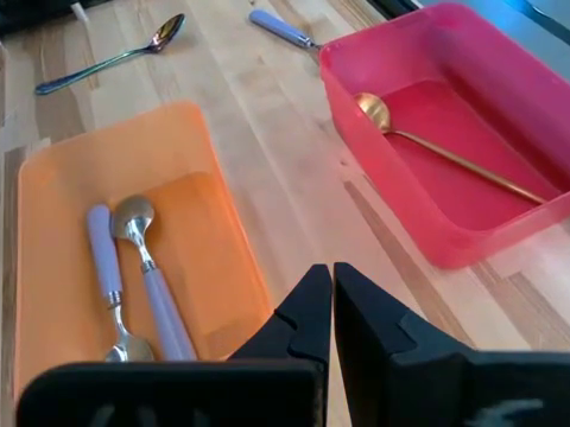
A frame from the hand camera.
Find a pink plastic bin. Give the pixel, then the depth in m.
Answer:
column 476, row 154, 0.29 m
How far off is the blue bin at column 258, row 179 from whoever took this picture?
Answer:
I don't see any blue bin in this image.
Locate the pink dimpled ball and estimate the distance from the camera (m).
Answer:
I don't see a pink dimpled ball.
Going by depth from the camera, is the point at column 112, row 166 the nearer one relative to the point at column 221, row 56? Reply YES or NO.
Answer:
YES.
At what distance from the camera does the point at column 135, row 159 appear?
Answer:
About 0.30 m.
